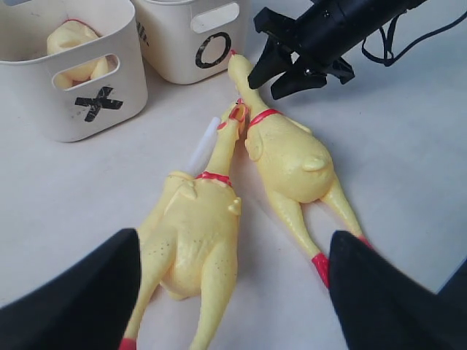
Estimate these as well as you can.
To center on the limb near (220, 267), the arm must translate left.
Looking down the gripper's axis, the fingertips are behind the limb near (220, 267) by 16.4 centimeters.
Distance from the fingertips to the whole rubber chicken near (188, 233): 22.0 centimeters.
Seen from the wrist camera, the limb near (220, 267) sits off the gripper axis vertically, at 13.1 centimeters down.
